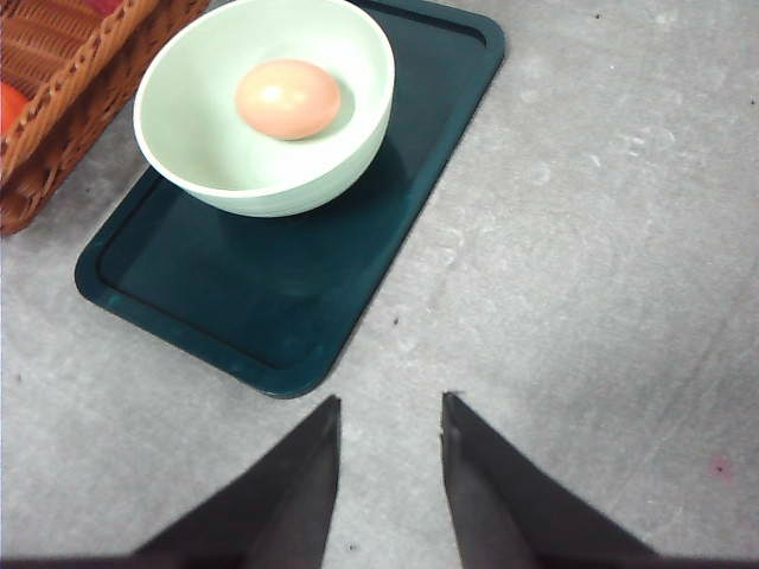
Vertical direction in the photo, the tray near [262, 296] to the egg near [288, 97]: up.
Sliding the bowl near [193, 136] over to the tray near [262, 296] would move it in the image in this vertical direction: down.
